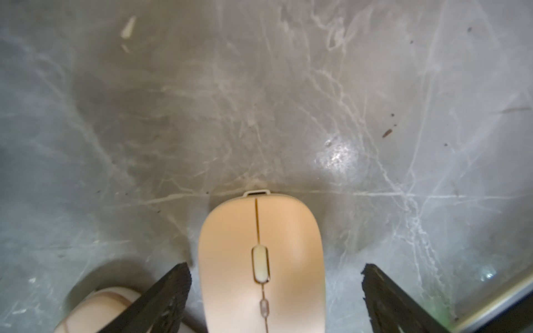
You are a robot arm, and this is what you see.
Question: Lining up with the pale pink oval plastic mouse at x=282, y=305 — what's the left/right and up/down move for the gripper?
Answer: 0.5 cm right, 0.1 cm down

